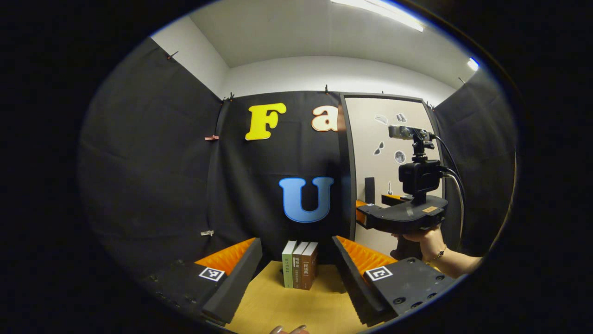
less depth (the surface at <380, 165> vs the surface at <254, 231>) - The surface at <380, 165>.
the surface at <266, 180> distance from viewpoint - 93 cm.
the surface at <262, 99> vs the surface at <304, 184> nearer - The surface at <304, 184>.
the surface at <273, 61> camera depth - 138 cm.
